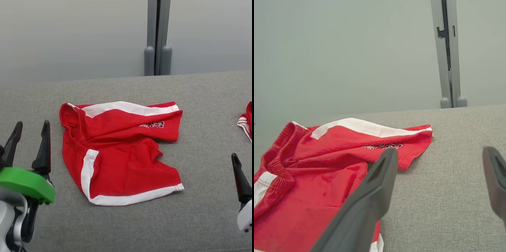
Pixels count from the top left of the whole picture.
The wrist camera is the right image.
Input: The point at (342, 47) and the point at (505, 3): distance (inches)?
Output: Straight line: 23.5 inches.
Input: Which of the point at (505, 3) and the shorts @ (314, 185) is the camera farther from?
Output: The point at (505, 3) is deeper.
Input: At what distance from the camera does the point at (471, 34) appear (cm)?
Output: Maybe 70.4 centimetres.
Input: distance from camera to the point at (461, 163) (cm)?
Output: The point at (461, 163) sits about 31.0 centimetres away.
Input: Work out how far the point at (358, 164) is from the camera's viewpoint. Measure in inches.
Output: About 12.9 inches.
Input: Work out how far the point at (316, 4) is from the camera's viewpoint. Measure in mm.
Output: Somewhere near 837 millimetres.
